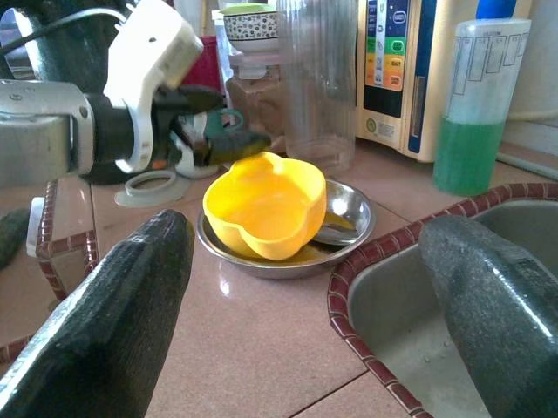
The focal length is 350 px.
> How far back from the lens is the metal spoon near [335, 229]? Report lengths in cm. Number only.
31.6
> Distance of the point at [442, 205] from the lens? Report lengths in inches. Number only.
14.9
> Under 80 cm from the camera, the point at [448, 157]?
yes
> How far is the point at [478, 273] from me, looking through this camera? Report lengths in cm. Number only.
7.4
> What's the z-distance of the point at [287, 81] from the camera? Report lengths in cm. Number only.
43.5
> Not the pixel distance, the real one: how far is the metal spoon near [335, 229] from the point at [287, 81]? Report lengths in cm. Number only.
21.7
